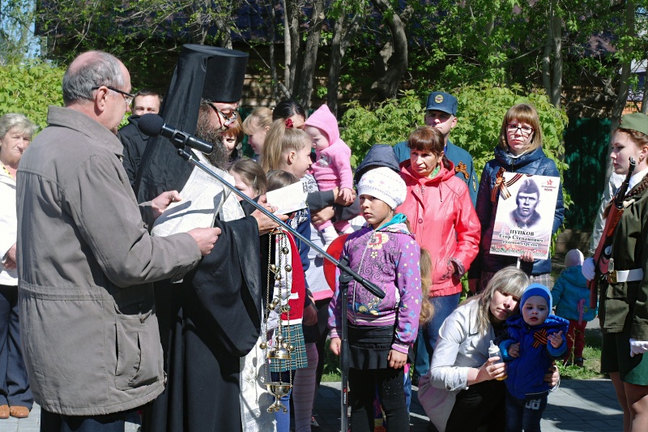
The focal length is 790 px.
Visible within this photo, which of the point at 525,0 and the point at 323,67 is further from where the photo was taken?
the point at 323,67

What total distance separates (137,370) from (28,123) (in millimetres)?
3639

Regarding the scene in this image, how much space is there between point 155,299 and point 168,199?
44 centimetres

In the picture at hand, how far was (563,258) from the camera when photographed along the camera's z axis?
45.6ft

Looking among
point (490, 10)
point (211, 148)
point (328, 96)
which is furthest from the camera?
point (328, 96)

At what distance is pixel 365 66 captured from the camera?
15742 millimetres

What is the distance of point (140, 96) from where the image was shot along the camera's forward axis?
5430 mm

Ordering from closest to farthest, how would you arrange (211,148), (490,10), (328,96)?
(211,148) → (490,10) → (328,96)

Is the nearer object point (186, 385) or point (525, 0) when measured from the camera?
point (186, 385)

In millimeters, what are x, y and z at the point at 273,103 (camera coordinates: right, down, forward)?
(-996, -2215, 15617)

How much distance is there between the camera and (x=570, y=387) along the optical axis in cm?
642

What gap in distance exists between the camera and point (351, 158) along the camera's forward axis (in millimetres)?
6906

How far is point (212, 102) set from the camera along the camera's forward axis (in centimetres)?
379

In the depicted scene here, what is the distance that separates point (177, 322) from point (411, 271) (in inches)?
60.4

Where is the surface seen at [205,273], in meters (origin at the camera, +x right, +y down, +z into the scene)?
(-0.51, 0.25, 3.43)

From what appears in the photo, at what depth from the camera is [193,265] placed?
10.2 ft

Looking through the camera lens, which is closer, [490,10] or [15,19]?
[490,10]

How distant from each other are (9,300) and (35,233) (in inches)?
119

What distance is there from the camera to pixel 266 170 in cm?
525

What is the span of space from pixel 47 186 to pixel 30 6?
12.8 metres

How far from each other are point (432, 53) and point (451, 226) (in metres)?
10.3

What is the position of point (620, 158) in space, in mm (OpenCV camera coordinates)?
(1648, -320, 4418)

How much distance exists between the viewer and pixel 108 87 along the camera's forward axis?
3.02 metres
